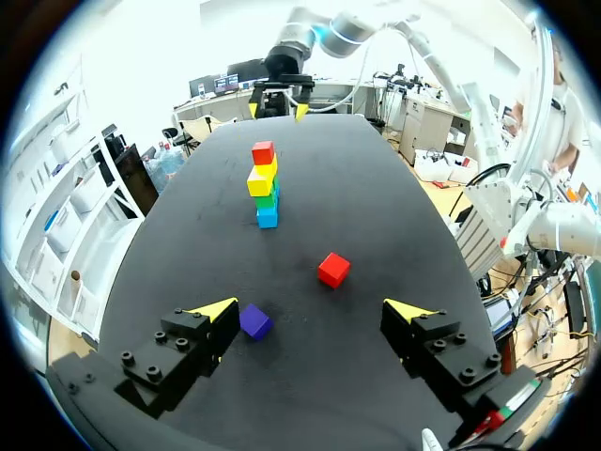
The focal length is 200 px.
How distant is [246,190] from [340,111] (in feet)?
9.47

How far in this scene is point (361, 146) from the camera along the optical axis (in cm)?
55.4

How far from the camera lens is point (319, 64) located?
6.737 ft

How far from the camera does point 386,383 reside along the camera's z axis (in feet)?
0.55

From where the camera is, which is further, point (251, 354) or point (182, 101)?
point (182, 101)

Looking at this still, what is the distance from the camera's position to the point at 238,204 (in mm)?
384

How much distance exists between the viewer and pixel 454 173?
5.553ft

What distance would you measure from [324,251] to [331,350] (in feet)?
0.49

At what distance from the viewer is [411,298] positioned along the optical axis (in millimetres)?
241

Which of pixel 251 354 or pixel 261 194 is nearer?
pixel 251 354

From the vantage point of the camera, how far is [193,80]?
6.486 ft

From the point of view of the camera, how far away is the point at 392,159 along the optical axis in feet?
1.65

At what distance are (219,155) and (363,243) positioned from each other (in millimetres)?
517

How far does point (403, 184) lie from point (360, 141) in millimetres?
246

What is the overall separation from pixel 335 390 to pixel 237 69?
330.1cm

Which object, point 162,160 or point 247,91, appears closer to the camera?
point 162,160

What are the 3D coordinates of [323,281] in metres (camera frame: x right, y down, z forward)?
(0.019, 0.071, 0.266)

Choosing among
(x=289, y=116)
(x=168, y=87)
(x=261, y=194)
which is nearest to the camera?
(x=261, y=194)

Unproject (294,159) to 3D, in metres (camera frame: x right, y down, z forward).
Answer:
(-0.041, -0.187, 0.500)

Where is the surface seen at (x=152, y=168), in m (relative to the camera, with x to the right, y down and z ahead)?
(-1.612, -0.627, 1.483)

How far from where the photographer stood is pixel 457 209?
1490mm

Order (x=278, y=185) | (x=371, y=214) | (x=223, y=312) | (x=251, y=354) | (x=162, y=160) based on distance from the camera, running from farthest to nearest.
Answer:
(x=162, y=160), (x=278, y=185), (x=371, y=214), (x=251, y=354), (x=223, y=312)

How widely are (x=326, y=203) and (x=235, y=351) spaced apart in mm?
297
